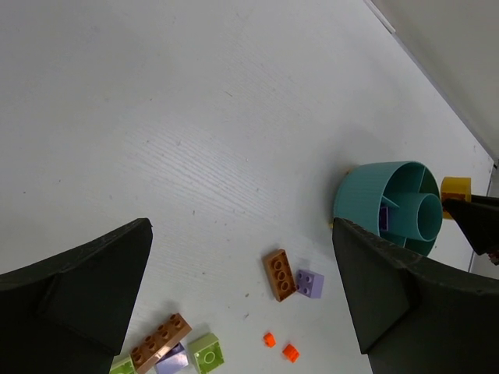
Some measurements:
If the gripper ignored the item closer to the image's top edge, which of the small orange-yellow square plastic brick at (x=290, y=351) or the lilac brick at (x=309, y=280) would it pick?
The small orange-yellow square plastic brick
Which way must the camera pan, right or left, for the round teal plastic divided dish at (x=402, y=186) to arrive at the middle of the frame?
Right
